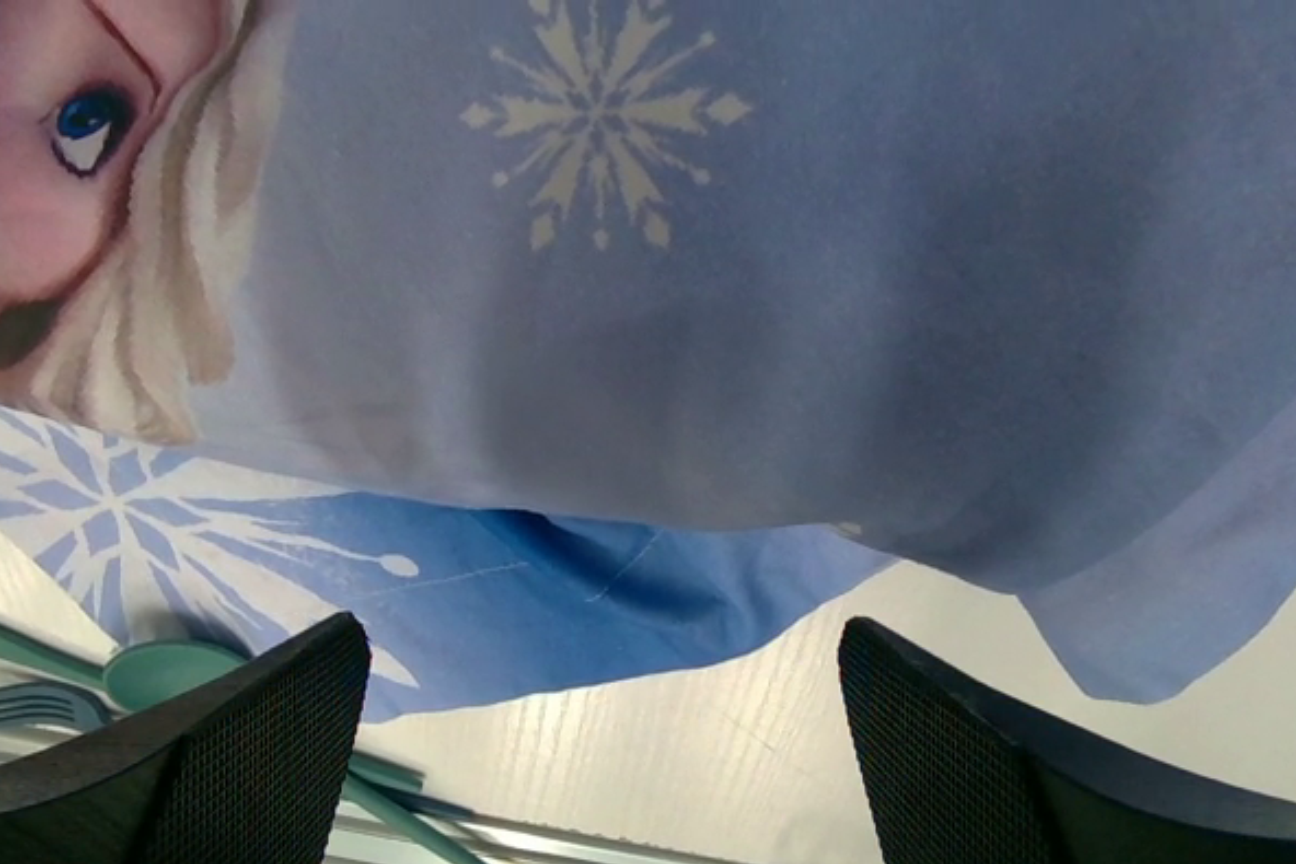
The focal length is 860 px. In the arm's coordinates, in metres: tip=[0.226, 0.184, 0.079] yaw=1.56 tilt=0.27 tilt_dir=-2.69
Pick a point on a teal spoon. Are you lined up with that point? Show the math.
Teal spoon: pixel (152, 672)
Going straight down, the gripper lands at: (638, 432)
Gap right in the picture ≈ -0.146 m
Gap up in the picture ≈ -0.090 m
Picture right, in the arm's axes = (cos(yaw), sin(yaw)) = (cos(1.56), sin(1.56)) = (0.011, 1.000)
Picture up, in the arm's axes = (-sin(yaw), cos(yaw)) = (-1.000, 0.011)
Move = gap right × picture right + gap up × picture up = -0.146 × (0.011, 1.000) + (-0.090) × (-1.000, 0.011) = (0.088, -0.147) m
Target = tip + move = (0.226, 0.184) + (0.088, -0.147) = (0.314, 0.037) m
Distance to move = √(0.088² + (-0.147)²) = 0.171 m
Lined up (within 0.02 m)? 0.171 ≥ 0.02, so no
